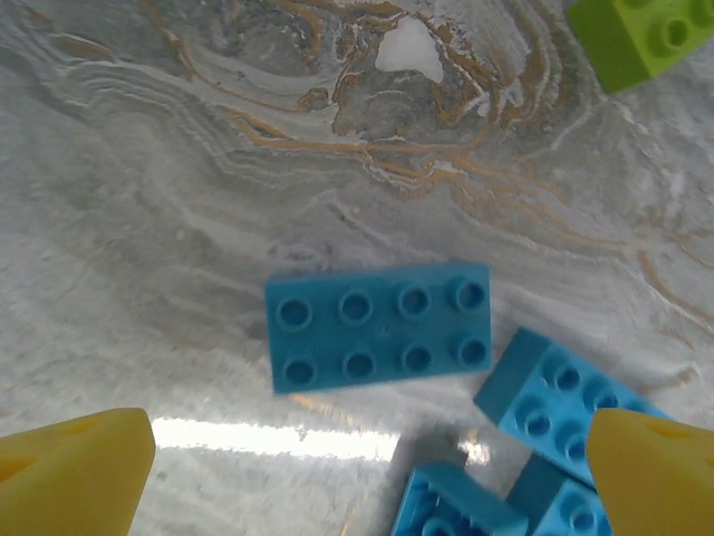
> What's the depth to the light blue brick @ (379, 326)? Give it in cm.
12
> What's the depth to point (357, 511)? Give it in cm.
15
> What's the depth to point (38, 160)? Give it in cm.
12
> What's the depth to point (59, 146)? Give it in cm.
12
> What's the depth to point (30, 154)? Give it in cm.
12
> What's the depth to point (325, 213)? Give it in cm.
14
